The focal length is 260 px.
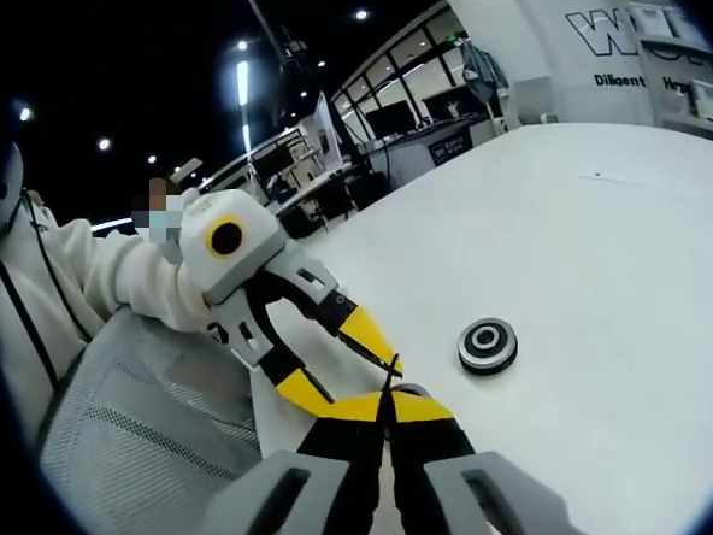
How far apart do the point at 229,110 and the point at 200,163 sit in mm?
1516

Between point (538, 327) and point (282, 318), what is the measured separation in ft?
1.089

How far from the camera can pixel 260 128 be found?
14.602 feet

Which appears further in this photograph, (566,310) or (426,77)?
(426,77)

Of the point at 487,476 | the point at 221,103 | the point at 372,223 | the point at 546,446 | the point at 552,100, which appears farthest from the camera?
the point at 221,103

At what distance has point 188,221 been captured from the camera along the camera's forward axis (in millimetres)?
142

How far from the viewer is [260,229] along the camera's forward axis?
169 mm

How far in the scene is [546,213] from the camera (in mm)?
255

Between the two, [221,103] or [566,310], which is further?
[221,103]

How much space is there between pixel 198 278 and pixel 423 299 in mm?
205

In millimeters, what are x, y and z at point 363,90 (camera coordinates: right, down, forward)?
(56, -3618, 4332)

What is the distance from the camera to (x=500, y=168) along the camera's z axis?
46.5 cm

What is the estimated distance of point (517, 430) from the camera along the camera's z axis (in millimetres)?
105

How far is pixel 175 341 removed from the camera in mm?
251

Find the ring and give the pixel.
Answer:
[488,345]

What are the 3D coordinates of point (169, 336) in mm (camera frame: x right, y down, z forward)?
(-238, 84, 248)

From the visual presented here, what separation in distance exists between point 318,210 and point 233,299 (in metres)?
4.014

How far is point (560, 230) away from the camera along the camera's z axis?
0.218 m
